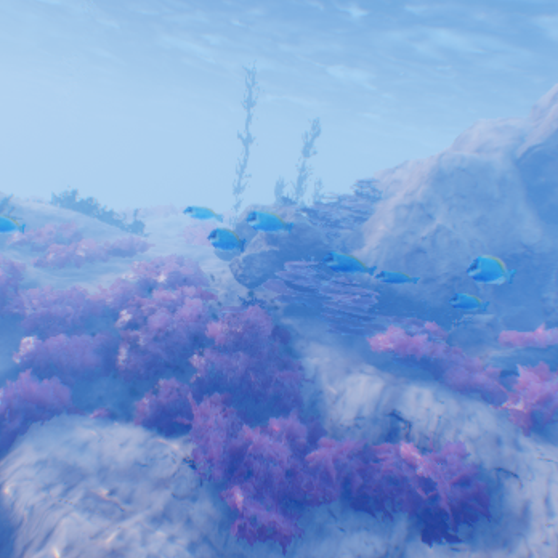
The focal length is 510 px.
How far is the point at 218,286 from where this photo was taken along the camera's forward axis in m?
13.4

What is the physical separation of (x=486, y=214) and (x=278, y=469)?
9399mm

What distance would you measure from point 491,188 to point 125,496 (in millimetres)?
12052

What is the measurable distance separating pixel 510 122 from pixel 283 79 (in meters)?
22.7

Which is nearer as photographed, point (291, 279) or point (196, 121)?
point (291, 279)

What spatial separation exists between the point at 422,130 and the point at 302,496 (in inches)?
1807

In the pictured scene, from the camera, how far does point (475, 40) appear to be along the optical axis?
2418 centimetres

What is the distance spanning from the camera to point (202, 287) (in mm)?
12303

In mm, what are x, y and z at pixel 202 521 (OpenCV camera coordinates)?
(-1164, 3641, 7592)

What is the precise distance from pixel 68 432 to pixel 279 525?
404 centimetres

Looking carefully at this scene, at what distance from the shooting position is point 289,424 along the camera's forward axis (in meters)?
8.94

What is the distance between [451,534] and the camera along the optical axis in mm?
7786

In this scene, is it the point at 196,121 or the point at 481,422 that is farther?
the point at 196,121

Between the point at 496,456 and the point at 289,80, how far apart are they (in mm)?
33885

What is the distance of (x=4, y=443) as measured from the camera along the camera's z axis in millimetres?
8328

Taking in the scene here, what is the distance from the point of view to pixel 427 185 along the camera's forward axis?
14.0m

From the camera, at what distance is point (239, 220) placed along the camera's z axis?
54.9 ft

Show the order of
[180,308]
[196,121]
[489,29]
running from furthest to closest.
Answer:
1. [196,121]
2. [489,29]
3. [180,308]

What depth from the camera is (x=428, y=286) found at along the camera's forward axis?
1285 cm

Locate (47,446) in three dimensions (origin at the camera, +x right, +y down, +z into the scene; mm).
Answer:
(-3906, 2814, 8310)

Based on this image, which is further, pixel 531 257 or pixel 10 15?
pixel 10 15

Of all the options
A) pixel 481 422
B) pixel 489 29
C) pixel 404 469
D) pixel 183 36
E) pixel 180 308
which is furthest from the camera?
pixel 183 36

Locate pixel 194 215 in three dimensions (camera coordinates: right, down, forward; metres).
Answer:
(-1.56, -1.15, 9.23)
